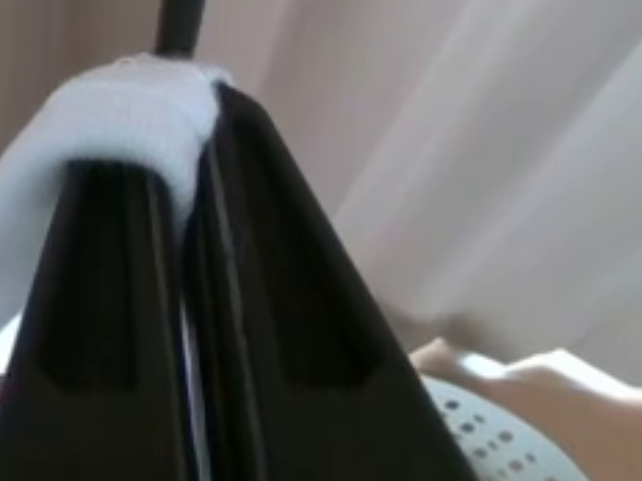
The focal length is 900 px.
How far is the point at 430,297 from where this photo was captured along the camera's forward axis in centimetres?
123.5

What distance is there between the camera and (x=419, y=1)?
77.3cm

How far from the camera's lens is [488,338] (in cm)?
133.9

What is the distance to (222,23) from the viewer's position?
2.583 feet

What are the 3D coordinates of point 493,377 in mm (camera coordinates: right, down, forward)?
(239, 196, 1418)

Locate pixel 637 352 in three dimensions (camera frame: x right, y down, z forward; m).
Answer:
(0.412, 0.146, 1.353)

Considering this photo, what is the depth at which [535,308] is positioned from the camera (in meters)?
1.250

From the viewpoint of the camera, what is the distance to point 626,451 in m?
1.438

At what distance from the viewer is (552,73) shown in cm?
85.3

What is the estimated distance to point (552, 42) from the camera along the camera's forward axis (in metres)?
0.817

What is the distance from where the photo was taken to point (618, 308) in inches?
48.86
